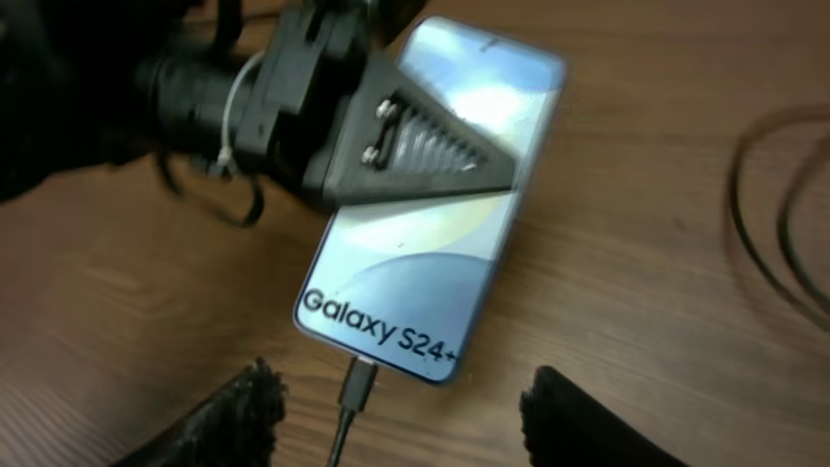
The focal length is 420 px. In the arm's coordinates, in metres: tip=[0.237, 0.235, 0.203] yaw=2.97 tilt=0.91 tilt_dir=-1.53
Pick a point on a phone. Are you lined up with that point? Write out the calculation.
Phone: pixel (393, 293)
Spot straight below the gripper: (494, 418)
Offset right in the image: about -0.027 m
Offset up in the image: about 0.046 m
Image right, in the arm's axes = (cos(yaw), sin(yaw)) = (cos(2.97), sin(2.97)) = (-0.985, 0.171)
Image up, in the arm's axes = (-sin(yaw), cos(yaw)) = (-0.171, -0.985)
Move = offset right * image right + offset up * image up = -0.027 * (-0.985, 0.171) + 0.046 * (-0.171, -0.985) = (0.019, -0.050) m
Goal = tip + move = (0.237, 0.235) + (0.019, -0.050) = (0.256, 0.185) m
Distance to move = sqrt(0.019^2 + (-0.050)^2) = 0.053 m
Lined up (within 0.02 m)? 0.053 >= 0.02, so no
